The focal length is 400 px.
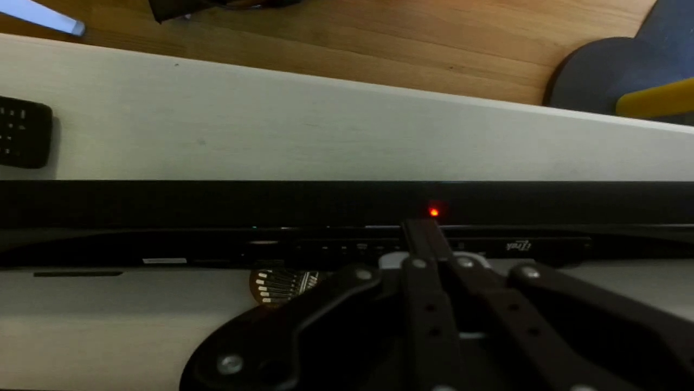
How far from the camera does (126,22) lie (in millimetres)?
943

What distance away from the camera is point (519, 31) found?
0.96 metres

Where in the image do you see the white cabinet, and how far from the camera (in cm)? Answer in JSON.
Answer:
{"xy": [217, 119], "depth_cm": 35.3}

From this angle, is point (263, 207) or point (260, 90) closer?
point (263, 207)

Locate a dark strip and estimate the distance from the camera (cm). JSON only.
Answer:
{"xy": [335, 247], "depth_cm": 28.1}

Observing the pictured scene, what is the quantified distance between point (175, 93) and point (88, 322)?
0.737 feet

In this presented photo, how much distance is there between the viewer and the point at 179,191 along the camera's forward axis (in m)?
0.31

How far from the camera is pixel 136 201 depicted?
0.978 ft

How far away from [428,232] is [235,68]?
268mm

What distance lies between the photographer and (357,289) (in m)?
0.11

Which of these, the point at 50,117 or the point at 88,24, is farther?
the point at 88,24

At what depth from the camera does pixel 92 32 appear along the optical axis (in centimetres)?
94.4

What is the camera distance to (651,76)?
955mm

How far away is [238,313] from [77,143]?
0.681 feet

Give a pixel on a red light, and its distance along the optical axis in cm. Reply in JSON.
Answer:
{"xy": [434, 212], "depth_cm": 29.4}

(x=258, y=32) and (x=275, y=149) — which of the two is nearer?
(x=275, y=149)

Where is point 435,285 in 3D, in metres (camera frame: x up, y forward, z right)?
(-0.025, 0.111, 0.024)

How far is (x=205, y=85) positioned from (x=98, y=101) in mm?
93

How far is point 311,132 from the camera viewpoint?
357mm

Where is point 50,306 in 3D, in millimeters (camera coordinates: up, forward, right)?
(-100, 364, -272)
